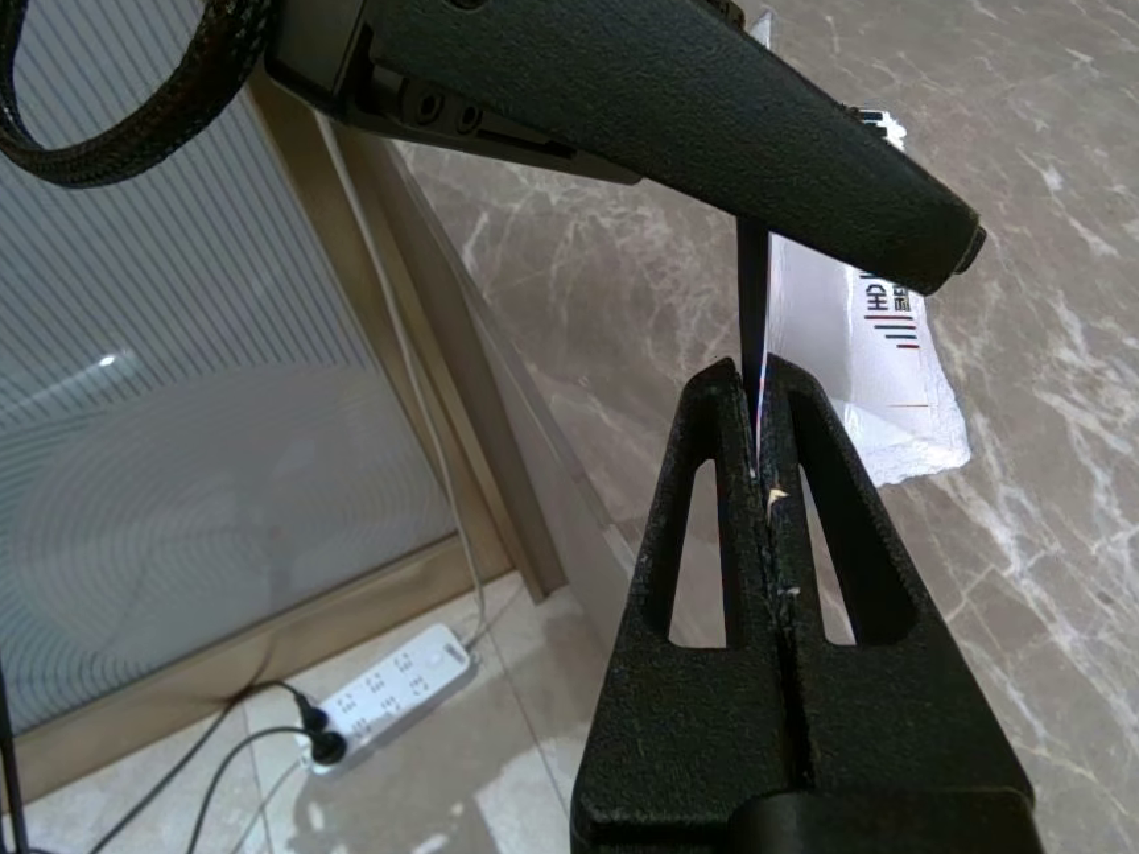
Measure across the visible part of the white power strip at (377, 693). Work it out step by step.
True size ≈ 8.9 cm
Edges: (363, 673), (402, 729)
Apparent size = sqrt((402 - 363)^2 + (729 - 673)^2) = 68 px
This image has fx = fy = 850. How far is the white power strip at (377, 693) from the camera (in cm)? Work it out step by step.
Distance = focal length * true size / apparent size = 850 * 8.9 / 68 = 111.2 cm
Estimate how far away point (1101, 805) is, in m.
0.176
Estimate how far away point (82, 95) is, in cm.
60.8
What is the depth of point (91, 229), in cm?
68.6
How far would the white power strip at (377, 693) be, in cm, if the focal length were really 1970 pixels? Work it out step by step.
Distance = focal length * true size / apparent size = 1970 * 8.9 / 68 = 257.8 cm
